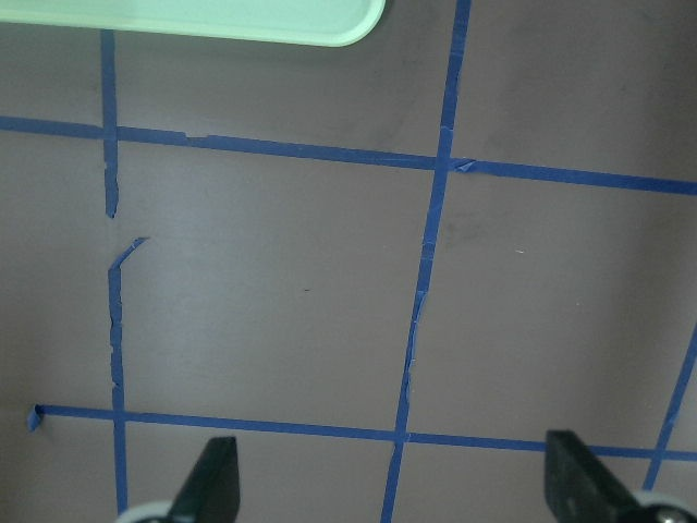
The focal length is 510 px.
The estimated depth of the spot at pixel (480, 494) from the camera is 46 centimetres.
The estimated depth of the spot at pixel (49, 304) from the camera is 40 centimetres.
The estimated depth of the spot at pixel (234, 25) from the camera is 34 centimetres.
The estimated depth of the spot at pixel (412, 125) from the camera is 37 centimetres.
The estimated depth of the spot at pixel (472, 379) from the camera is 43 centimetres.
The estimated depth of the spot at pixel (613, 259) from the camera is 40 centimetres.
